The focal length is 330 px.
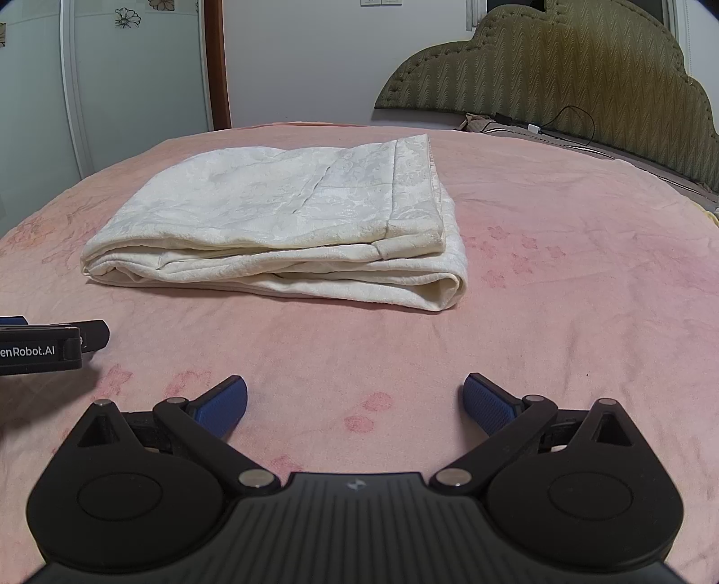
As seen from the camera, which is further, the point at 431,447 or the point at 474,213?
the point at 474,213

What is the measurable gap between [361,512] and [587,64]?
5.364 feet

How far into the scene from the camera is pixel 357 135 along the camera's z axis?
579mm

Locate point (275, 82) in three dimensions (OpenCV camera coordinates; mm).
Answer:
(-422, -1098, 1357)

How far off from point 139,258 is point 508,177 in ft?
1.444

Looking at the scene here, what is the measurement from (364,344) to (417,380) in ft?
0.110

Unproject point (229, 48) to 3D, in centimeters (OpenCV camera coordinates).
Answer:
(-68.9, -134.7, 127.6)

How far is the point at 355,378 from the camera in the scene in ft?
0.500

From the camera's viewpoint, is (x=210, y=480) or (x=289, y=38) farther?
(x=289, y=38)

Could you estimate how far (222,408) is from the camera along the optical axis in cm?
10.5

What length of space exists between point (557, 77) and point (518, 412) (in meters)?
1.522

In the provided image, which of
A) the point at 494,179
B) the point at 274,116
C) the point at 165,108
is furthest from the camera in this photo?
the point at 274,116

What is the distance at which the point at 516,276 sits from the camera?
0.706ft

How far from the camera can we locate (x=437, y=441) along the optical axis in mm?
126

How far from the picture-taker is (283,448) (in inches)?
4.91

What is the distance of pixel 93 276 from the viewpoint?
21.4 cm

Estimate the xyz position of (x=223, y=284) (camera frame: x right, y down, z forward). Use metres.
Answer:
(-0.086, -0.014, 0.198)

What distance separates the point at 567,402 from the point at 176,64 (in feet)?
5.947

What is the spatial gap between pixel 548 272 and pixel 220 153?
32.6 cm

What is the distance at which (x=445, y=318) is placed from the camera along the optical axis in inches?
7.19

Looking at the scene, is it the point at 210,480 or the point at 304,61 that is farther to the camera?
the point at 304,61

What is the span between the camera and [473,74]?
42.83 inches

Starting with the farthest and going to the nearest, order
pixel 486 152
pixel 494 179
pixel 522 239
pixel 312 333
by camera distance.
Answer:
pixel 486 152
pixel 494 179
pixel 522 239
pixel 312 333
